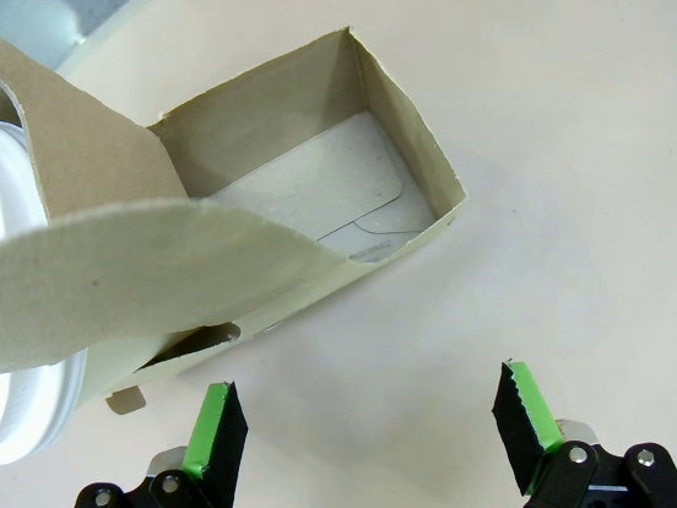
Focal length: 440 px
- Seen from the camera, which is farther off, the spot at (88, 5) or the spot at (281, 1)?
- The spot at (88, 5)
- Seen from the camera, which is farther off, the spot at (261, 75) or the spot at (287, 492)?
- The spot at (287, 492)
- Can you tell how far the spot at (635, 47) is from the camera (millimeters)?
- About 226 mm
- How far is the spot at (448, 142) from me, looking through this camera (millimeters)?
- About 240 mm
- Estimate the true distance between the spot at (287, 492) and the spot at (635, 47). Measure in millimeters.
- About 360 mm
- At what distance from the camera does the spot at (440, 465) appear (millimeters)?
- About 222 mm
- The spot at (448, 142) and the spot at (281, 1): distance (millimeters)?
- About 149 mm
- Estimate how far the spot at (88, 5) lies from the spot at (261, 75) in the physical scene. Measure in millimeters.
- About 1912 mm
